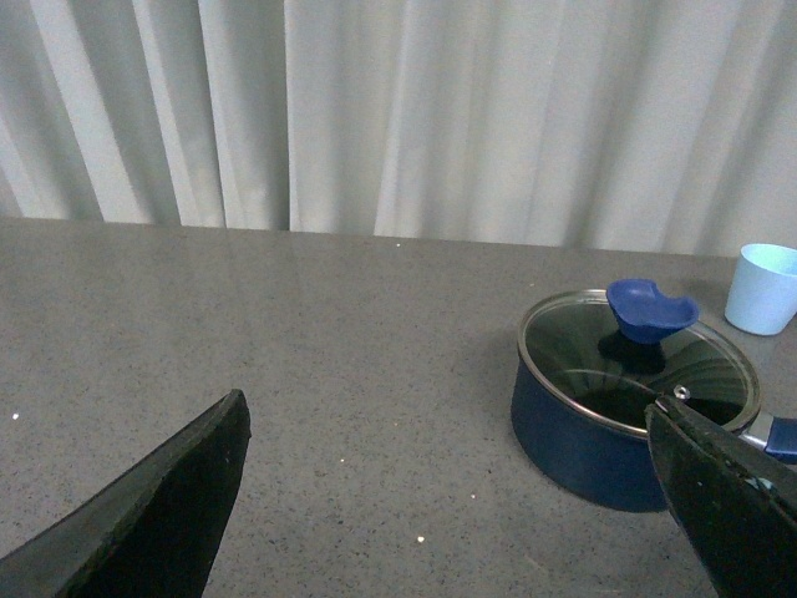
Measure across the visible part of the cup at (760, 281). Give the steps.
Real size: about 10.2 cm
Endpoints: (760, 244), (760, 334)
Apparent size = 334 - 244 = 90 px
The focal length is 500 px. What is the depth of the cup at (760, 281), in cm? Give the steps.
Depth = focal length * real size / apparent size = 500 * 10.2 / 90 = 56.7 cm
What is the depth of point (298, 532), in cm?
33.4
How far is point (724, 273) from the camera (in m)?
0.674
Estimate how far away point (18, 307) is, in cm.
57.5
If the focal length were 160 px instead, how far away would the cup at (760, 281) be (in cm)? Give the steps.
Depth = focal length * real size / apparent size = 160 * 10.2 / 90 = 18.1 cm
